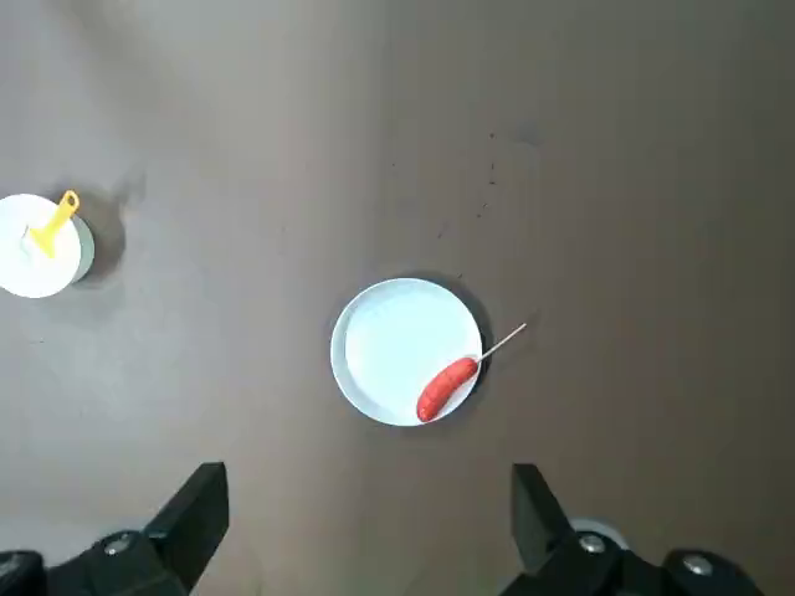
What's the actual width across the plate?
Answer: 18.7 cm
